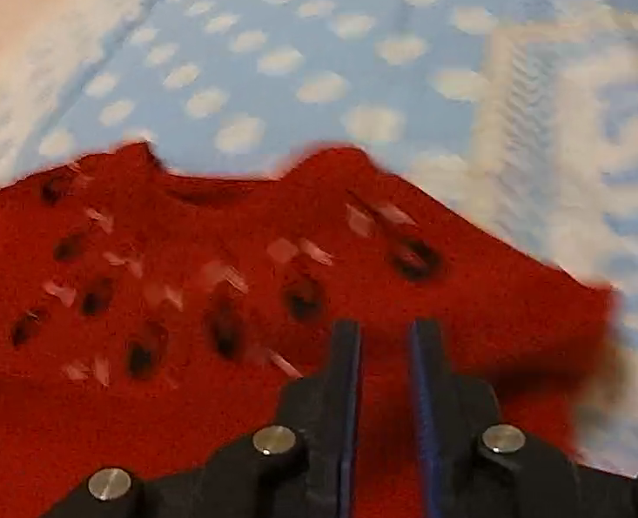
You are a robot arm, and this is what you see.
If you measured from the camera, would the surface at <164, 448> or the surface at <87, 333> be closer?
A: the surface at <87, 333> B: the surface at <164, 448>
B: the surface at <164, 448>

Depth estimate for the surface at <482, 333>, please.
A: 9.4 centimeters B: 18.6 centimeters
B: 18.6 centimeters

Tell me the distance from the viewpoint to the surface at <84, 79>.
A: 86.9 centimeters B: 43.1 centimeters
B: 43.1 centimeters

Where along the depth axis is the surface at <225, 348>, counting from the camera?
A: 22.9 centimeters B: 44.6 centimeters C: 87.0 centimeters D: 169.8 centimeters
A: 22.9 centimeters

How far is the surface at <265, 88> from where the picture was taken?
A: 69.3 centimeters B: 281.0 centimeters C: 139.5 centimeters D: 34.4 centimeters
D: 34.4 centimeters

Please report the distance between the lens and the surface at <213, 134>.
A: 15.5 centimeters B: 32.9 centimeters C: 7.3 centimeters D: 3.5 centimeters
B: 32.9 centimeters

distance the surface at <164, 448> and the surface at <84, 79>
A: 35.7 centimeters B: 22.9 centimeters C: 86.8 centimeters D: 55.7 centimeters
A: 35.7 centimeters

